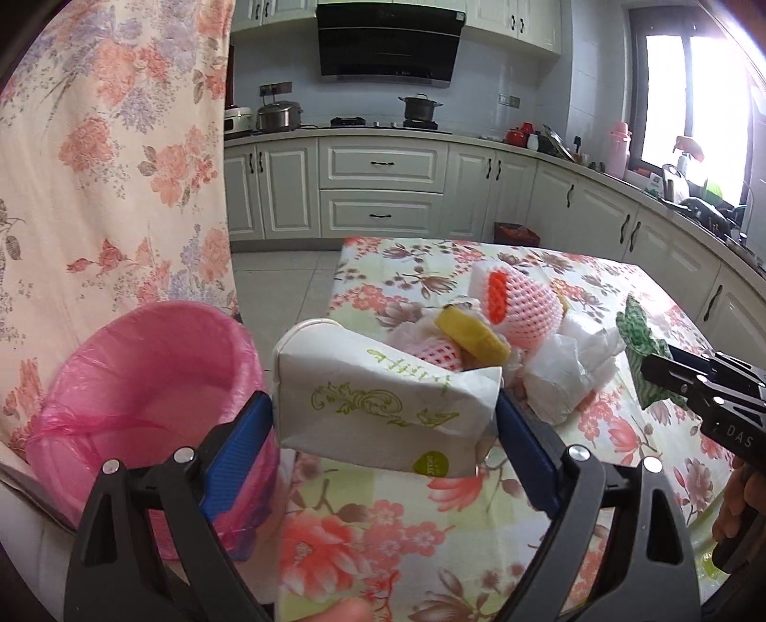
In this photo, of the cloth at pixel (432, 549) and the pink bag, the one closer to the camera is the cloth.
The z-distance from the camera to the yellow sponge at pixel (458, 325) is twenty-four centimetres.
